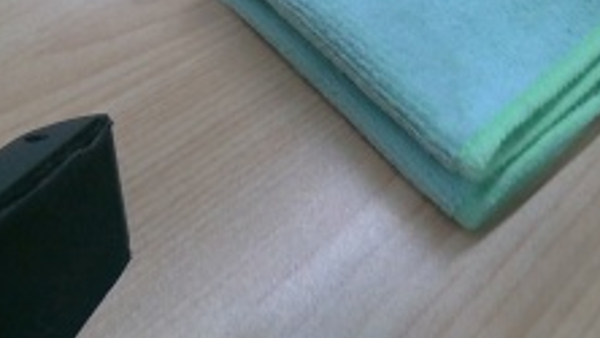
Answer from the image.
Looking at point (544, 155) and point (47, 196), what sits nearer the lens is point (47, 196).
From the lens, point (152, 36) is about 191 millimetres away.
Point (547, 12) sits 162 millimetres from the camera.
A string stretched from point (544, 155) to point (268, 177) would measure 75 millimetres.
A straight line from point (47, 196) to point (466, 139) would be 94 millimetres long.
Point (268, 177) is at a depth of 165 millimetres.
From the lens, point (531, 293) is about 145 millimetres away.
